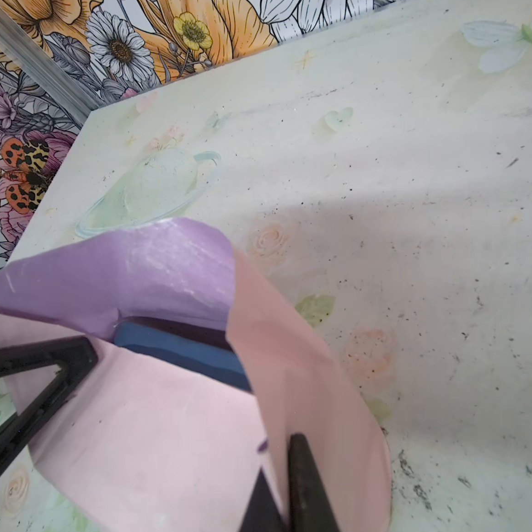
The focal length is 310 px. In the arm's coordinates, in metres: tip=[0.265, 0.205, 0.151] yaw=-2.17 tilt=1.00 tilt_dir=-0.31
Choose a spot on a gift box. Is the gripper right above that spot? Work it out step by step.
Gift box: at (183, 354)
Spot straight below the gripper: (370, 447)
Offset right in the image ≈ -0.052 m
Offset up in the image ≈ 0.036 m
Image right, in the arm's axes = (cos(yaw), sin(yaw)) = (cos(-2.17), sin(-2.17)) = (-0.564, -0.826)
Image up, in the arm's axes = (-sin(yaw), cos(yaw)) = (0.826, -0.564)
Move = offset right × image right + offset up × image up = -0.052 × (-0.564, -0.826) + 0.036 × (0.826, -0.564) = (0.059, 0.023) m
New position = tip + move = (0.265, 0.205) + (0.059, 0.023) = (0.324, 0.228) m
Distance to move = √(0.059² + 0.023²) = 0.063 m
Lined up (within 0.02 m)? 0.063 ≥ 0.02, so no
